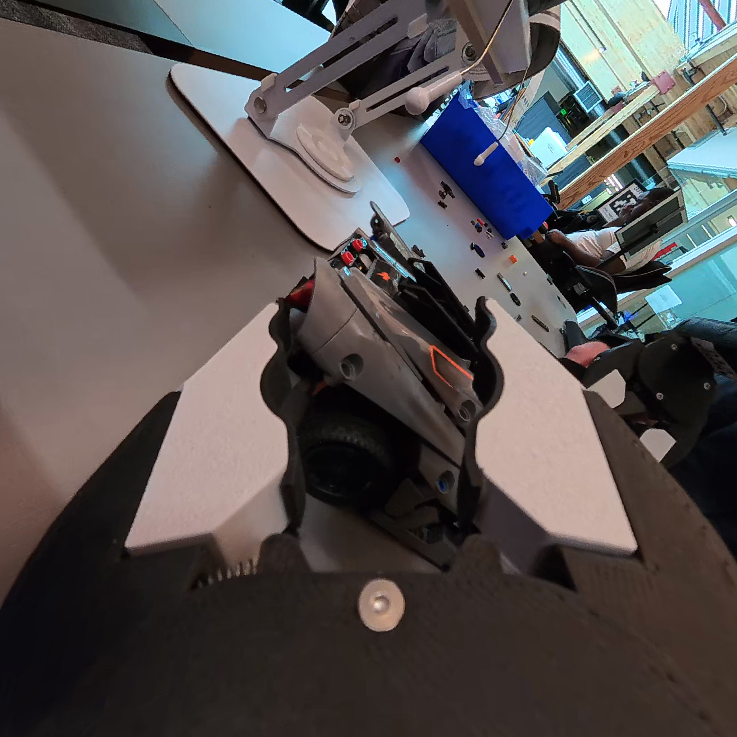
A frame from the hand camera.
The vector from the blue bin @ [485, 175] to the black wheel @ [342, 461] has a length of 715 millimeters.
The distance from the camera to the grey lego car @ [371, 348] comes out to 130 millimeters.
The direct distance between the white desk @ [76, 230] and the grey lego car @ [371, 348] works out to 128 millimeters.
